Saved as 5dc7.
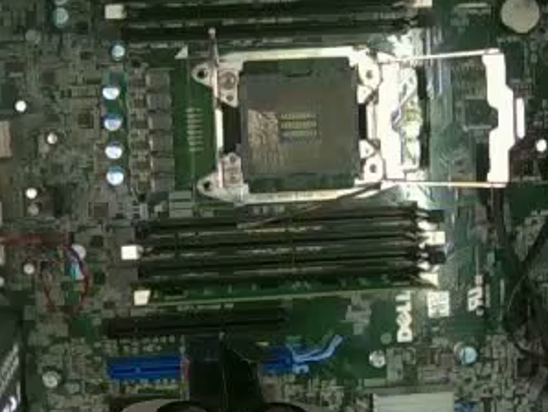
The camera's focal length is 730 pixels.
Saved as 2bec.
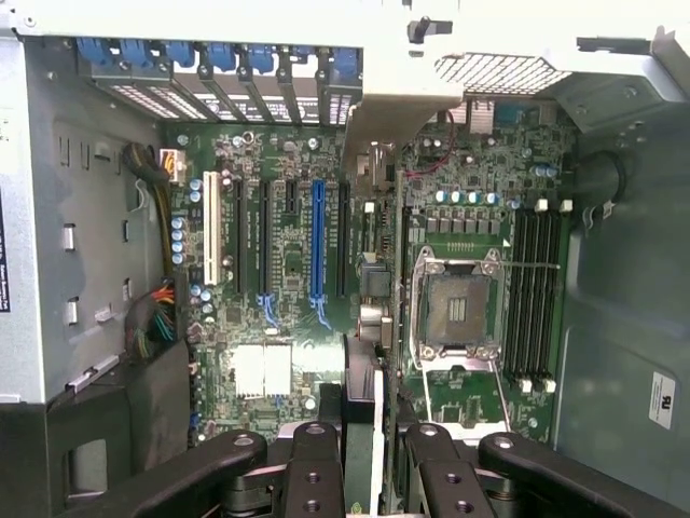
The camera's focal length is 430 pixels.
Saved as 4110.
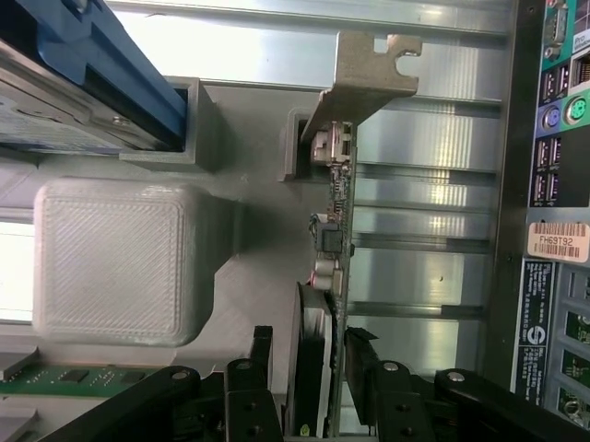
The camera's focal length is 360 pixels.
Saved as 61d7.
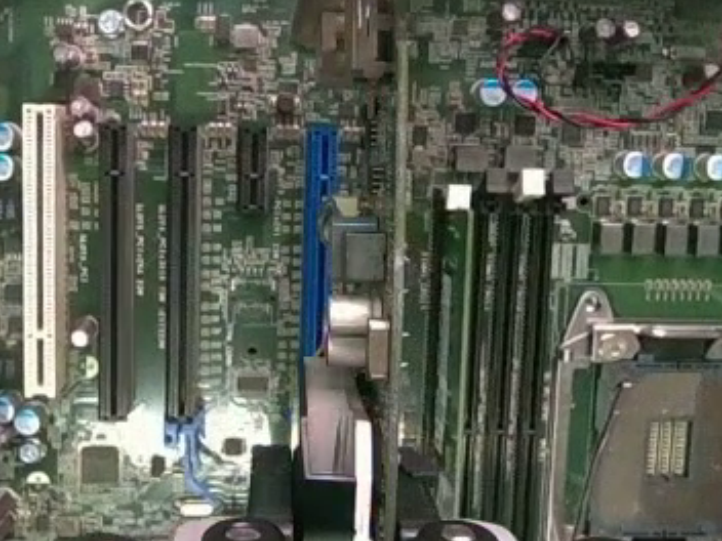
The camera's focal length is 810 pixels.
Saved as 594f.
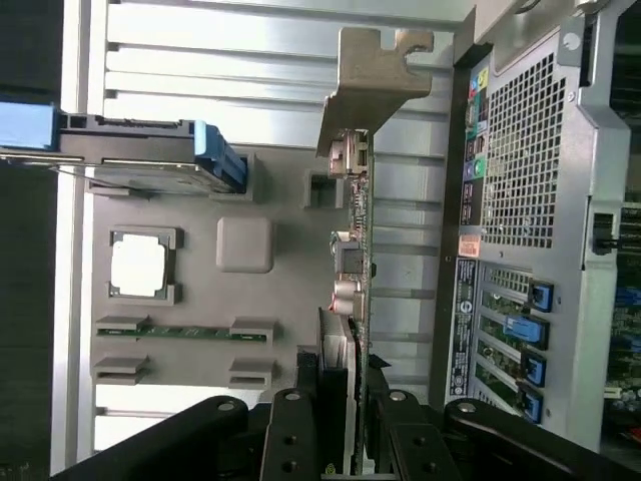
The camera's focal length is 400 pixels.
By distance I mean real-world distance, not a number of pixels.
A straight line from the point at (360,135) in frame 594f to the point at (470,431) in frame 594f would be 9.5 cm long.
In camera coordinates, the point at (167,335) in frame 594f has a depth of 31.7 cm.
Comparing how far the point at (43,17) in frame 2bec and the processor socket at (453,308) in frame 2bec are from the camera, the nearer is the point at (43,17) in frame 2bec.
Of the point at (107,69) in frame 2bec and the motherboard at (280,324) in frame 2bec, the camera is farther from the motherboard at (280,324) in frame 2bec.
